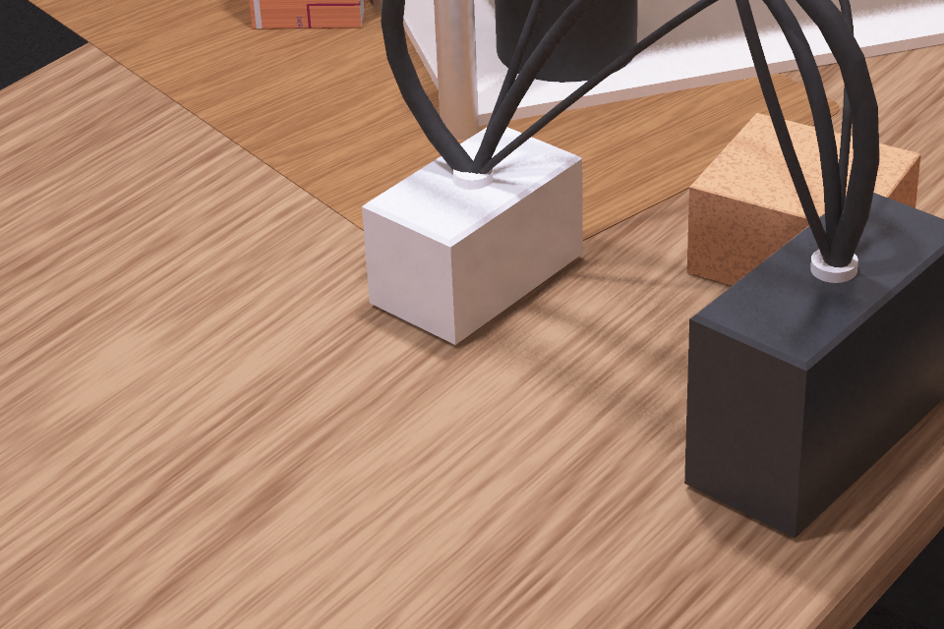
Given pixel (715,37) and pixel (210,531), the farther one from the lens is pixel (715,37).
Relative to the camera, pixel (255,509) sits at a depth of 89.1 centimeters.
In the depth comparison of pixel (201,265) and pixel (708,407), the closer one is pixel (708,407).
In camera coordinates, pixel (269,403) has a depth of 95.0 centimeters.
